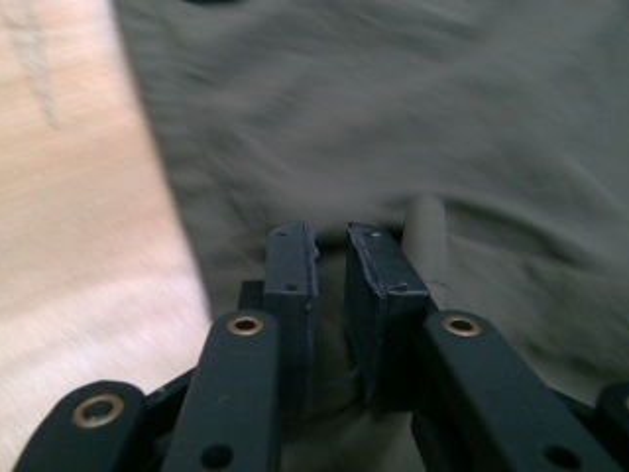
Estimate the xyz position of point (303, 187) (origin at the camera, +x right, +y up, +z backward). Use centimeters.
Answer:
(-0.3, 1.3, -11.9)

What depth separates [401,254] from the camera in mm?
88

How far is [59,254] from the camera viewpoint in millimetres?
113

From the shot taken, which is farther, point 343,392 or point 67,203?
point 67,203

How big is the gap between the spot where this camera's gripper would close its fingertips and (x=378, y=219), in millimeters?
21

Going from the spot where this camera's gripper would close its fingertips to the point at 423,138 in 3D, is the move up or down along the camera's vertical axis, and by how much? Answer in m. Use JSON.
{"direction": "up", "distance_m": 0.040}

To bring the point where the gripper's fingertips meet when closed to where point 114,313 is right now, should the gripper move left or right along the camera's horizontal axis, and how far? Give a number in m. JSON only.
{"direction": "left", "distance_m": 0.055}

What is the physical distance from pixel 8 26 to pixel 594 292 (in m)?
0.204

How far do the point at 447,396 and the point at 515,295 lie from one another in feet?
0.211

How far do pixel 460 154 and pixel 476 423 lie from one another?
10.7cm

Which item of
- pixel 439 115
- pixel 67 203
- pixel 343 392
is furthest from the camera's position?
pixel 439 115

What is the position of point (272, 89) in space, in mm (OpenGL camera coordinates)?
(-14, 49, -142)

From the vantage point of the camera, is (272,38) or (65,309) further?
(272,38)

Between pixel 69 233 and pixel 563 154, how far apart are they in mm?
160

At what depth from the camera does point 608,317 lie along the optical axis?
0.115 meters

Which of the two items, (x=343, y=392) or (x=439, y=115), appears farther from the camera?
(x=439, y=115)

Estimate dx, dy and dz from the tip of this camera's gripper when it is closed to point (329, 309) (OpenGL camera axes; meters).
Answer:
(0.001, -0.010, 0.013)

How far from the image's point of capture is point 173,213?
0.109 metres

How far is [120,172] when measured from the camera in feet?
0.415

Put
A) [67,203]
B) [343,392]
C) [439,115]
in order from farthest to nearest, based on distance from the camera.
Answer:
[439,115] > [67,203] > [343,392]

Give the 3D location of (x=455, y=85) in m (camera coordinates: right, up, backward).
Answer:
(0.053, 0.057, -0.164)

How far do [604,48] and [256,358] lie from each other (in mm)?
206

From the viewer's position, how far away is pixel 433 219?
0.403ft

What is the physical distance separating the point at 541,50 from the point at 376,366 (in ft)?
0.539

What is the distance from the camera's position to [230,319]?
0.235ft

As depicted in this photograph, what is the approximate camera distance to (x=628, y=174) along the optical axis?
154mm

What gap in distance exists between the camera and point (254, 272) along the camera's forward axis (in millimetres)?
102
